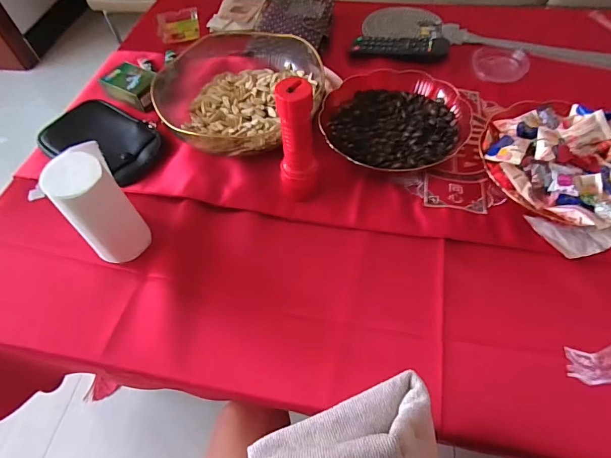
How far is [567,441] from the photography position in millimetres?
336

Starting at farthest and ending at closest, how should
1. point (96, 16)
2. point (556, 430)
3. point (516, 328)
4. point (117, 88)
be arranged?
point (96, 16), point (117, 88), point (516, 328), point (556, 430)

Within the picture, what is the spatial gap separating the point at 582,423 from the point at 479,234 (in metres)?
0.209

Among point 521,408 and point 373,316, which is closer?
point 521,408

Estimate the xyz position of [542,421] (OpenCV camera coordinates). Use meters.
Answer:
(0.214, 0.174, 0.347)

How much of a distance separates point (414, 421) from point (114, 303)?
13.56 inches

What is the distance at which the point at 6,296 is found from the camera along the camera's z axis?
45.0 cm

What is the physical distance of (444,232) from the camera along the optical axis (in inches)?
18.16

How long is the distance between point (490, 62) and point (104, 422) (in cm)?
96.3

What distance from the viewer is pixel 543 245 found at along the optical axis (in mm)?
445

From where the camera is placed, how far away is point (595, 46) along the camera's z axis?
662 millimetres

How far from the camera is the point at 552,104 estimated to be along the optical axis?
19.81 inches

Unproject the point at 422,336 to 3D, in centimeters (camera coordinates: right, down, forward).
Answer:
(12.5, 11.5, 40.9)

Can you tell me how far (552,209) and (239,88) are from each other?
1.503 ft

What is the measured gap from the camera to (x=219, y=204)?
508mm

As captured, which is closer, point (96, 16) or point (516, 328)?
point (516, 328)

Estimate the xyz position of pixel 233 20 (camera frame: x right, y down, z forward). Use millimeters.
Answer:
(-135, -391, 718)

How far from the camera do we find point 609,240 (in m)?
0.446

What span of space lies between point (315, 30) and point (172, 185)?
0.369 meters

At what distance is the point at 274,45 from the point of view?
62.3 centimetres

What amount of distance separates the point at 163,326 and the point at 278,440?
0.182 meters

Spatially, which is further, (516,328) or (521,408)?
(516,328)

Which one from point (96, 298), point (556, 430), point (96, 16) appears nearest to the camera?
point (556, 430)
